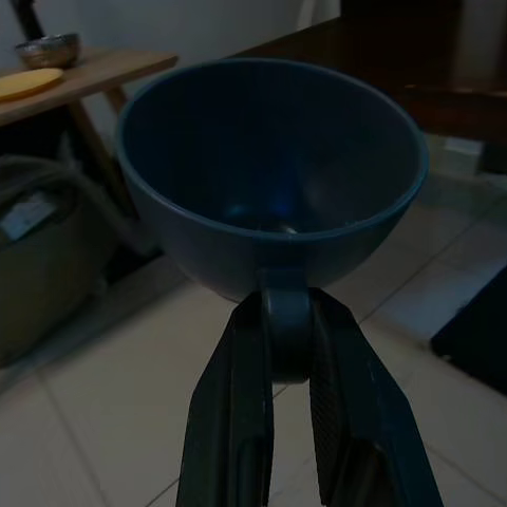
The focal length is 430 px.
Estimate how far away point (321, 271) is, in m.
0.109
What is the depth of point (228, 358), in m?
0.080
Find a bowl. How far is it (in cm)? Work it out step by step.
Pixel: (53, 50)
Edge pixels: (19, 55), (80, 49)
Size in pixels = √((80 − 19)² + (55 − 49)²) = 61 px
Actual size ≈ 13.9 cm
Distance from the camera = focal length × actual size ÷ size in pixels = 430 × 13.9 ÷ 61 = 98.0 cm
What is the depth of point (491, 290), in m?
1.041
